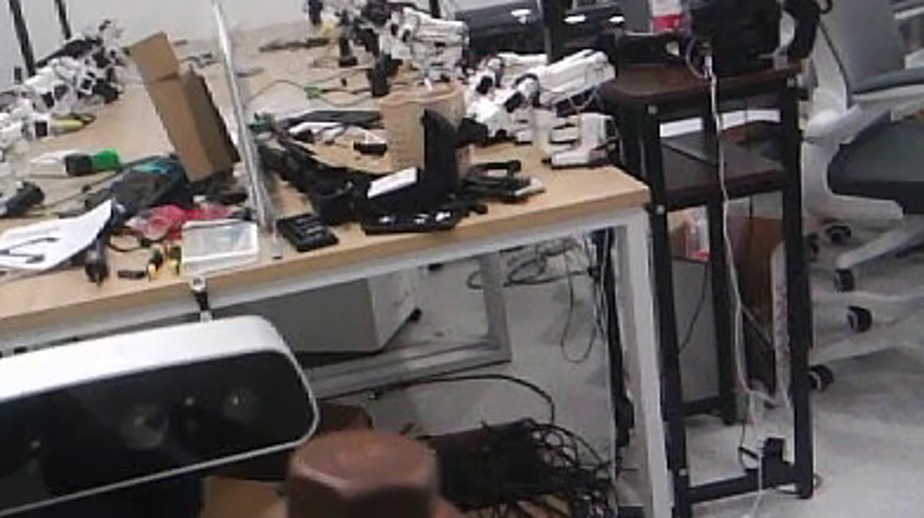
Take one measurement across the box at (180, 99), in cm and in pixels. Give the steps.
True size ≈ 27.6 cm
Edge pixels: (150, 38), (218, 173)
Size in pixels = √((218 - 150)² + (173 - 38)²) = 151 px
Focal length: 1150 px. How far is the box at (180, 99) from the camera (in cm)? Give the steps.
Depth = focal length × true size / size in pixels = 1150 × 27.6 / 151 = 210.2 cm
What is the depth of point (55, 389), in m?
0.218
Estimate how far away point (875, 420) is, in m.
2.450
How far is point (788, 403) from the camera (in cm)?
243.3
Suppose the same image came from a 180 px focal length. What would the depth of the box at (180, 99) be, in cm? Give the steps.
Depth = focal length × true size / size in pixels = 180 × 27.6 / 151 = 32.9 cm
